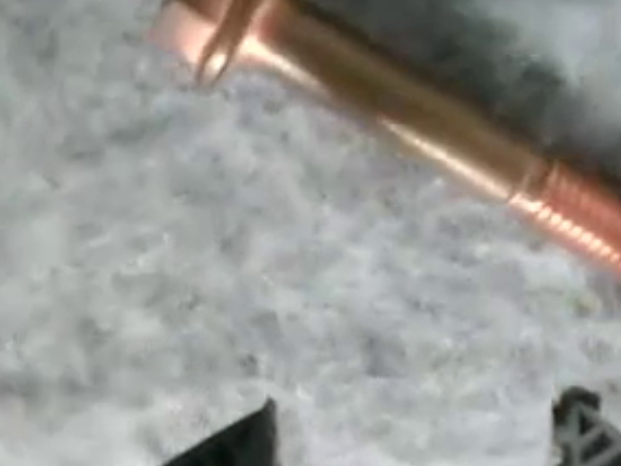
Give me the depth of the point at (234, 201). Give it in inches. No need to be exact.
5
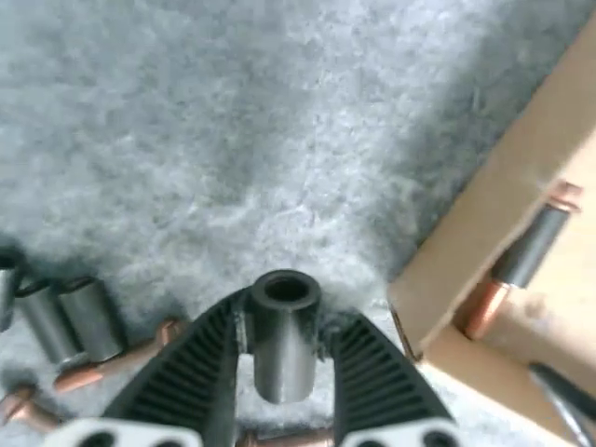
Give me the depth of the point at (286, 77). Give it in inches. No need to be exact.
6
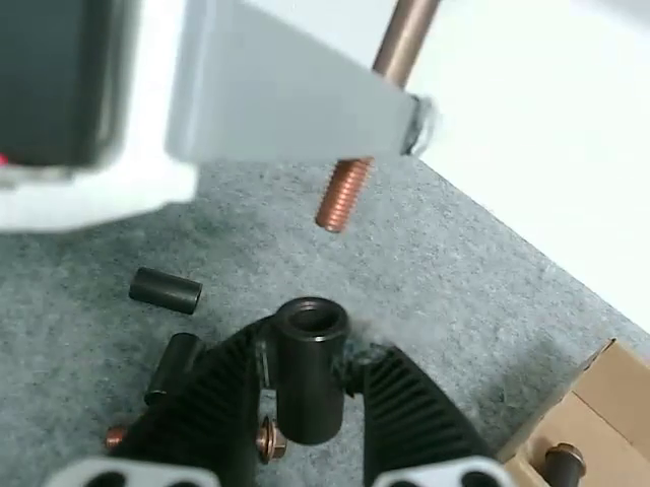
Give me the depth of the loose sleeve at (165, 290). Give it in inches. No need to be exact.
10
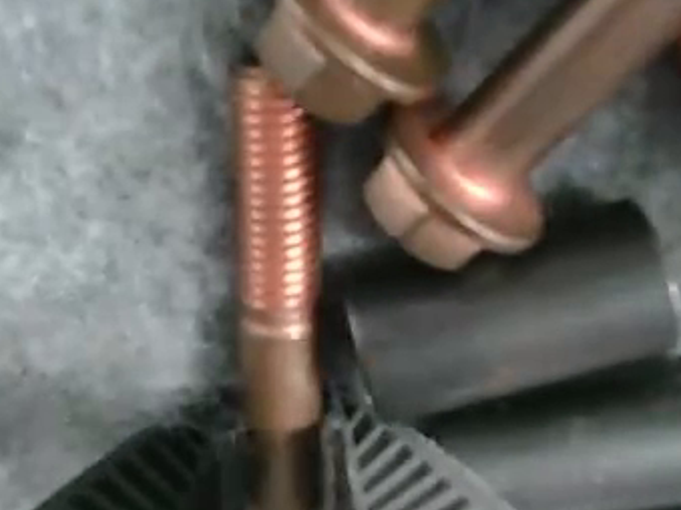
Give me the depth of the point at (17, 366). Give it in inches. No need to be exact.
4
